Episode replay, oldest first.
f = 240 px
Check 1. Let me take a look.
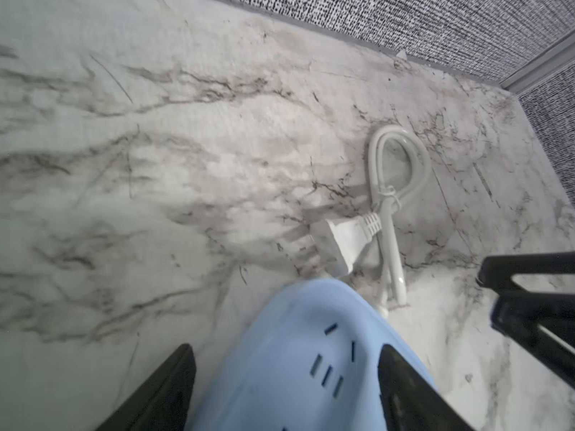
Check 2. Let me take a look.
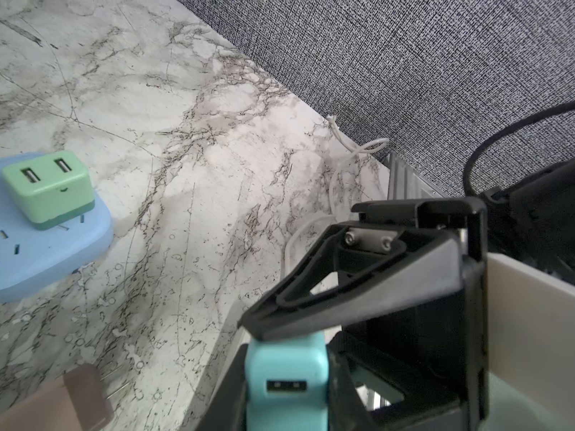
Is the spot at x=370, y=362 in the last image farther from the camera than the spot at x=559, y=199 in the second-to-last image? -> Nope
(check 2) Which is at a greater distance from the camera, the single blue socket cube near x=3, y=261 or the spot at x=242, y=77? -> The spot at x=242, y=77
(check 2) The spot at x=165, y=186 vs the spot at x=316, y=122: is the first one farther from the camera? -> Nope
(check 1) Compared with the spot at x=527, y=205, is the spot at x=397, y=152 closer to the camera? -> Yep
